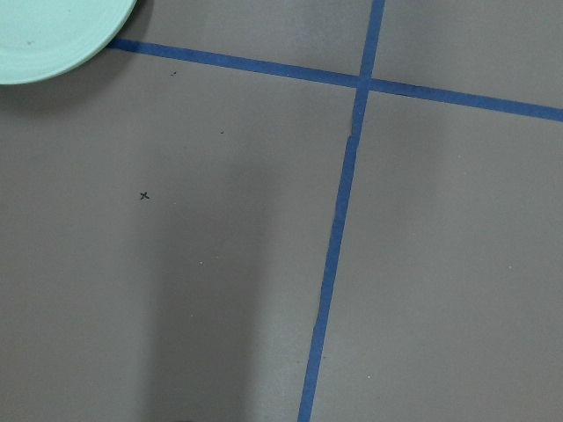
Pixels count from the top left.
the surface at (98, 266) depth from viewpoint (centimeters) = 35.0
depth of the surface at (132, 371) (centimeters) = 34.8
lens-to-surface at (86, 276) distance (centimeters) = 35.0
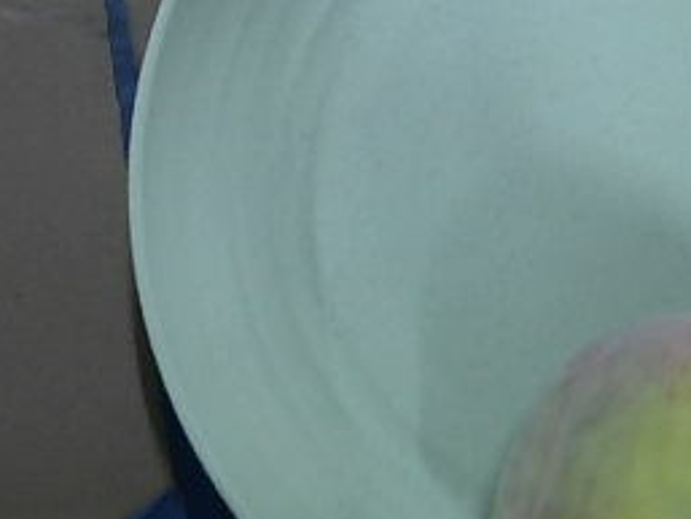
the surface at (410, 471) depth from viewpoint (centimeters) = 27.8
depth of the surface at (420, 391) (centimeters) = 28.1
lens-to-surface at (466, 95) distance (centimeters) = 28.3
